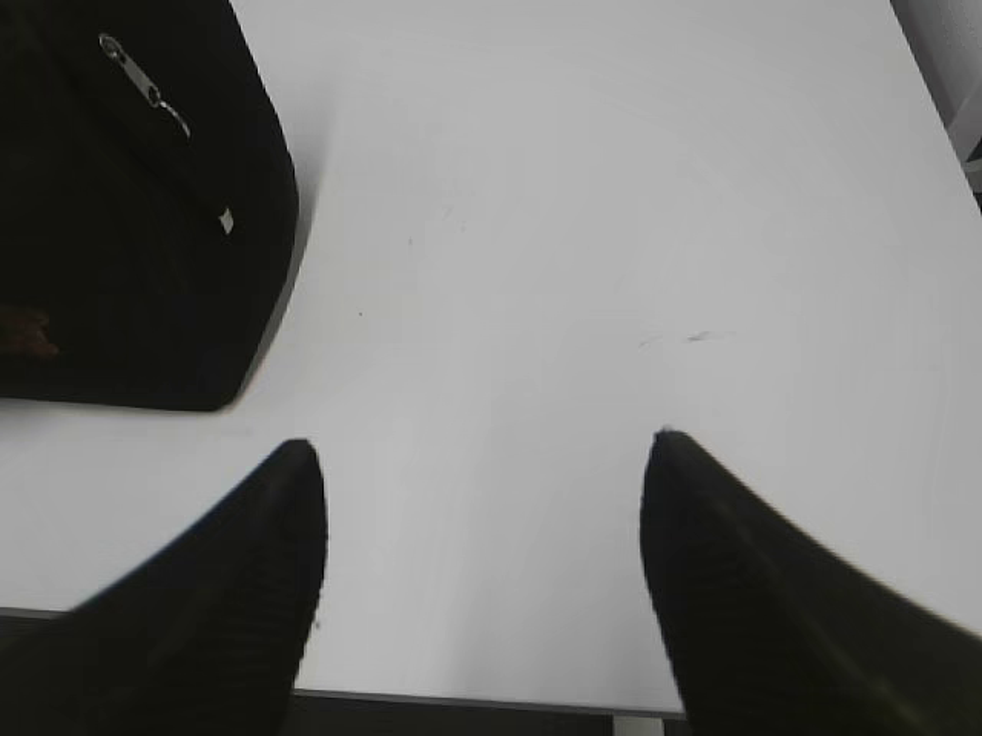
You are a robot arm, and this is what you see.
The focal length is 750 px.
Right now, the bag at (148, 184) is 10 inches from the gripper tips.
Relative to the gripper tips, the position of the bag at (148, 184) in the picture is higher.
